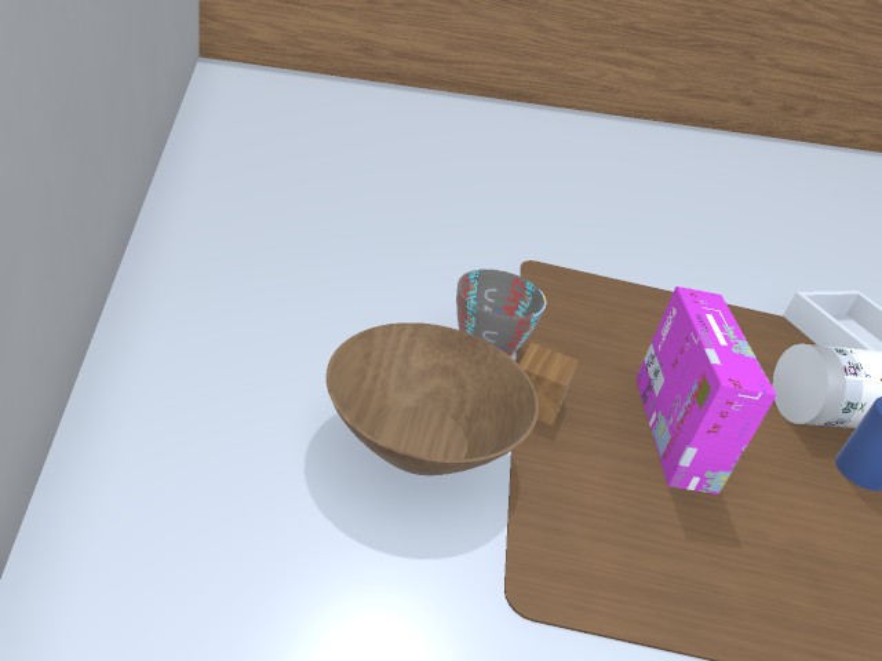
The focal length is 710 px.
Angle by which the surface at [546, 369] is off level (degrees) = 1
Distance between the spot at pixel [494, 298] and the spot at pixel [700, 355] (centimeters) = 18
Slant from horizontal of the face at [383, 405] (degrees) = 47
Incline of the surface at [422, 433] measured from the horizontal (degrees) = 0
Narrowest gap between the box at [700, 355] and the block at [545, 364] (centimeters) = 6
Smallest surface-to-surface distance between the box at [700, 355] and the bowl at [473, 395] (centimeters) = 10
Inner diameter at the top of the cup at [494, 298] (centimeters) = 7
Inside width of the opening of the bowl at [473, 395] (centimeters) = 13
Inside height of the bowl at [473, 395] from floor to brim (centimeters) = 5
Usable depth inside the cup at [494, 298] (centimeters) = 4
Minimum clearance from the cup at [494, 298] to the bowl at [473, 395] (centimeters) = 3
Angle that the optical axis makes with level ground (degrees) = 34
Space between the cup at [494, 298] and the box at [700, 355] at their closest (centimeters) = 9
